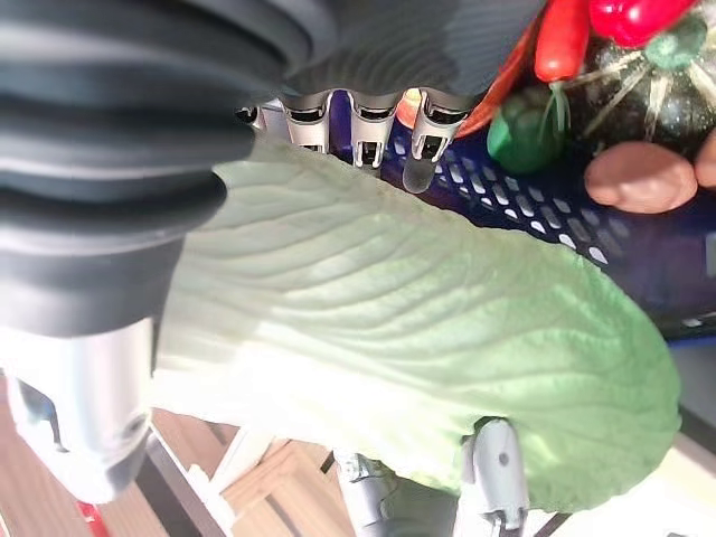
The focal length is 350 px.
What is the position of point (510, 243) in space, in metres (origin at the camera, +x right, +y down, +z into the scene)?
(0.055, -0.013, 0.115)

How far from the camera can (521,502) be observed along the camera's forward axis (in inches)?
4.21

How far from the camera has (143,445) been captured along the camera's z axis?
86 millimetres

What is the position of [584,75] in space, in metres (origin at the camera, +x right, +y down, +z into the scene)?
(0.258, -0.222, 0.377)

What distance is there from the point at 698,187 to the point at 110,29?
1.711 ft

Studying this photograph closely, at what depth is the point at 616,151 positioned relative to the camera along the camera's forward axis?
387mm

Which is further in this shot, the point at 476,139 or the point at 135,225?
the point at 476,139

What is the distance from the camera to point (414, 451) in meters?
0.108

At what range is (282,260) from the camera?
91 millimetres

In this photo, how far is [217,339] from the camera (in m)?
0.092

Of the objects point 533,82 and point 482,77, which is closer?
point 482,77

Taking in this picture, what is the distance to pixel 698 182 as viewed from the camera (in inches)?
14.07

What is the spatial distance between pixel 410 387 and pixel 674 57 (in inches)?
17.59

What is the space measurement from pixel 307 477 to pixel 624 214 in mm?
535

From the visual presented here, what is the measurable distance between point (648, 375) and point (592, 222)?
339 mm

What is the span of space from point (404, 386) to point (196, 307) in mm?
61

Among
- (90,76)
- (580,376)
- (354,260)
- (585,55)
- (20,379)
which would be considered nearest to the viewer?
(90,76)

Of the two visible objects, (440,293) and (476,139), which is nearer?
(440,293)

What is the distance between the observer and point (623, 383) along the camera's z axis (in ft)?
0.412

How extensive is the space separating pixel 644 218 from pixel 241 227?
46.7cm

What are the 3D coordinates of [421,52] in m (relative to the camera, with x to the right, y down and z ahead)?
(0.019, -0.054, 0.083)

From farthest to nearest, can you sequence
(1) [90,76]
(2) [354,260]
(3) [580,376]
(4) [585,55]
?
(4) [585,55], (3) [580,376], (2) [354,260], (1) [90,76]

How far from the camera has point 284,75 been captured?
0.061 m
